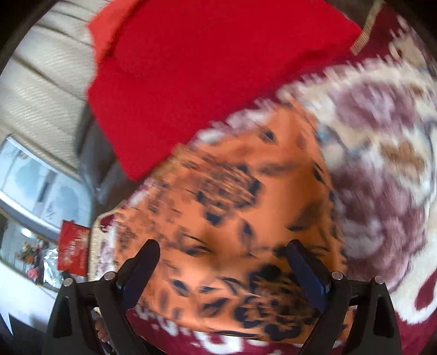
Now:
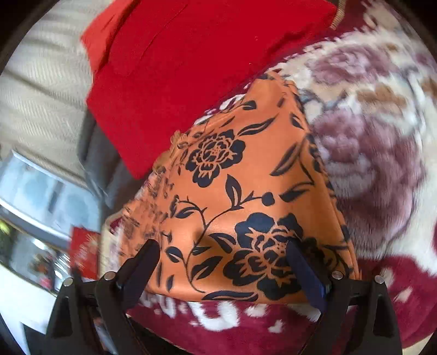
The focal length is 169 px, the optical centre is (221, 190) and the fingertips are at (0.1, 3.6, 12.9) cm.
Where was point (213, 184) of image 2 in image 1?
[226, 226]
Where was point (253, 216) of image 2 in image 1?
[263, 267]
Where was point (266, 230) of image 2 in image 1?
[275, 280]
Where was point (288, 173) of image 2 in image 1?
[305, 232]
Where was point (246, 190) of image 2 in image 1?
[260, 239]
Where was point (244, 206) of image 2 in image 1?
[255, 255]
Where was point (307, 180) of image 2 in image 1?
[323, 245]
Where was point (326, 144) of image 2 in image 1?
[343, 198]
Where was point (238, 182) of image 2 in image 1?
[252, 229]
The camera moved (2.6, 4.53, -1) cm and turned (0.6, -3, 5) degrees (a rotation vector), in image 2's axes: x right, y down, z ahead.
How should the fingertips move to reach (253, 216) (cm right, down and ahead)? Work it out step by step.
In image 1: (263, 267)
Lens distortion: too large to triangulate
Depth ≈ 13.5 cm
Right of the camera ≈ 2.7 cm
Down from the camera ≈ 2.2 cm
From the fingertips = (right, down, depth) - fingertips = (2.7, 2.2, 13.5) - (0.1, 3.6, 12.9) = (2.6, -1.4, 0.6) cm
Would closing now pinch that exact spot? maybe
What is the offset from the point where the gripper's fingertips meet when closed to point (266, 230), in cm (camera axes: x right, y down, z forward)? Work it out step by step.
In image 1: (275, 280)
Lens distortion: too large to triangulate
Depth ≈ 12.6 cm
Right of the camera ≈ 3.6 cm
Down from the camera ≈ 3.1 cm
From the fingertips = (right, down, depth) - fingertips = (3.6, 3.1, 12.6) - (0.1, 3.6, 12.9) = (3.5, -0.5, -0.3) cm
Would closing now pinch that exact spot? maybe
